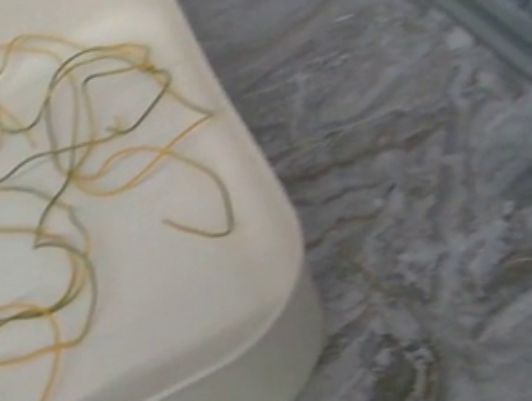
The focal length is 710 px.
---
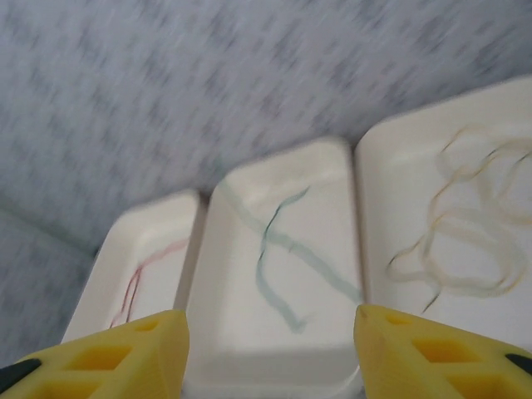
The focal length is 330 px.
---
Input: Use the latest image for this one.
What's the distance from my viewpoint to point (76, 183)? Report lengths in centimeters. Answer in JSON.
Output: {"value_cm": 67.3}
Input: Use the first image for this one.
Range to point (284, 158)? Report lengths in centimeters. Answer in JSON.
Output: {"value_cm": 40.2}
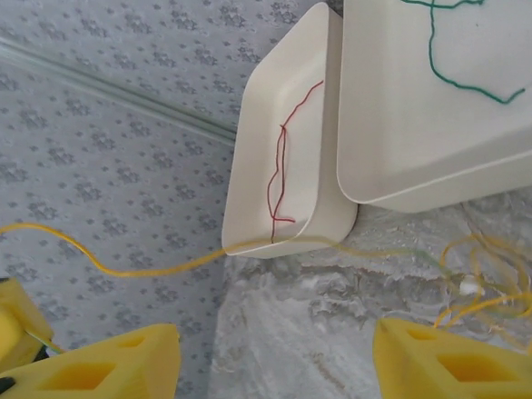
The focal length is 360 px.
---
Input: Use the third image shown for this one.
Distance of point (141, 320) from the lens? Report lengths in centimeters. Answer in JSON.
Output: {"value_cm": 70.0}
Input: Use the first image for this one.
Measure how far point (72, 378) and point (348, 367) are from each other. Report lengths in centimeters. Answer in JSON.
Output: {"value_cm": 13.7}
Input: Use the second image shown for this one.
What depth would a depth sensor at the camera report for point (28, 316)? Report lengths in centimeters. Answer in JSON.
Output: {"value_cm": 72.5}
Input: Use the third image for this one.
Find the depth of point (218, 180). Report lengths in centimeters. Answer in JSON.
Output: {"value_cm": 87.6}
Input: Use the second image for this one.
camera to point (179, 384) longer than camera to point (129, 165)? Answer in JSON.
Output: {"value": false}
